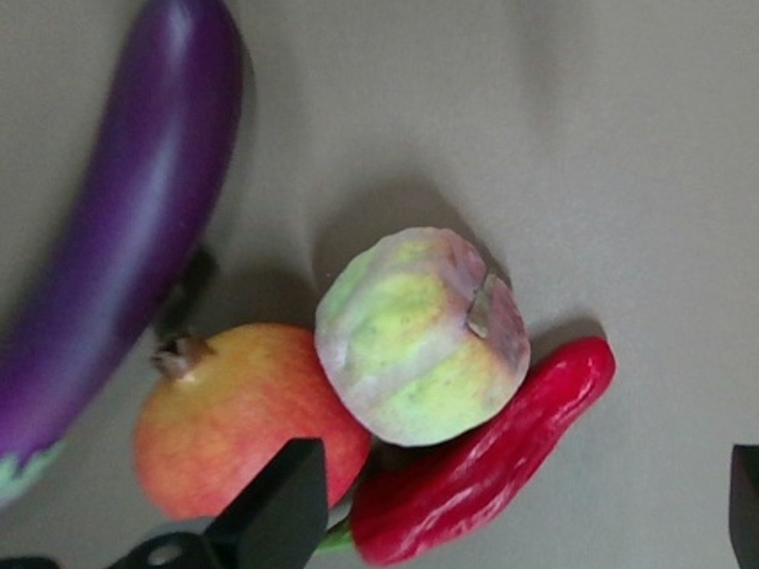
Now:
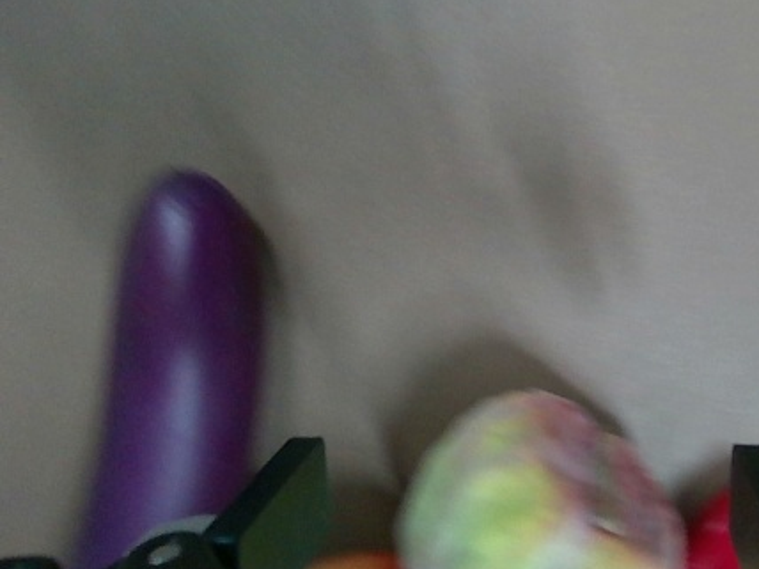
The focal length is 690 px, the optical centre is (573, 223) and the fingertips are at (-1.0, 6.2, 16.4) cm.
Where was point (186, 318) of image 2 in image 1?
[177, 103]
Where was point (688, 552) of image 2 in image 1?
[533, 377]
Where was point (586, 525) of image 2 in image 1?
[460, 324]
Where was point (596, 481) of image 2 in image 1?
[474, 298]
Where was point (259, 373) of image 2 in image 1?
[225, 163]
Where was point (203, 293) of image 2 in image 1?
[191, 87]
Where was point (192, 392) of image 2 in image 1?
[169, 162]
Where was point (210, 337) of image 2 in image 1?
[192, 123]
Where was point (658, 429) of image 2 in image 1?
[534, 283]
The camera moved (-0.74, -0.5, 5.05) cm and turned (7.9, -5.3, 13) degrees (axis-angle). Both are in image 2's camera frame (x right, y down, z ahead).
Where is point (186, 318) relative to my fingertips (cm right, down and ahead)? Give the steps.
Same point in image 1: (177, 103)
Lens distortion: small
With the camera's turn undone = (177, 103) rotated by (-7.9, 5.3, -13) degrees = (254, 282)
Disparity in x = 254 - 186 = 68 px
Pixels from centre = 254 - 573 = -319 px
Depth = (focal length * move right - pixels from centre * move ahead) / disparity = (690 * (-0.74) - (-319) * 5.05) / 68 = (-510.6 - (-1610.95)) / 68 = 1100.35 / 68 = 16.2 cm
Right of the camera = (x - centre x) * depth / focal length = (186 - 573) * 16.2 / 690 = -9.1 cm
Down from the camera = (y - centre y) * depth / focal length = (318 - 223) * 16.2 / 690 = 2.2 cm
From the fingertips = (right, down, depth) - fingertips = (-9.1, 2.2, 16.2) - (-1.0, 6.2, 16.4) = (-8.1, -4.0, -0.2) cm
Would the fingertips close on that exact spot? no
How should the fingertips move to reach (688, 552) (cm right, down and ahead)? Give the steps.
Same point in image 1: (533, 377)
Lens distortion: small
With the camera's turn undone = (533, 377) rotated by (-7.9, 5.3, -13) degrees = (644, 478)
Disparity in y = 478 - 552 = -74 px
Pixels from centre = 478 - 223 = 255 px
Depth = (focal length * move down - pixels from centre * move ahead) / disparity = (690 * (-0.5) - 255 * 5.05) / (-74) = (-345 - 1287.75) / (-74) = -1632.75 / (-74) = 22.1 cm
Right of the camera: about 3.8 cm
Down from the camera: about 10.7 cm
From the fingertips = (right, down, depth) - fingertips = (3.8, 10.7, 22.1) - (-1.0, 6.2, 16.4) = (4.8, 4.5, 5.7) cm
Would the fingertips close on that exact spot? no
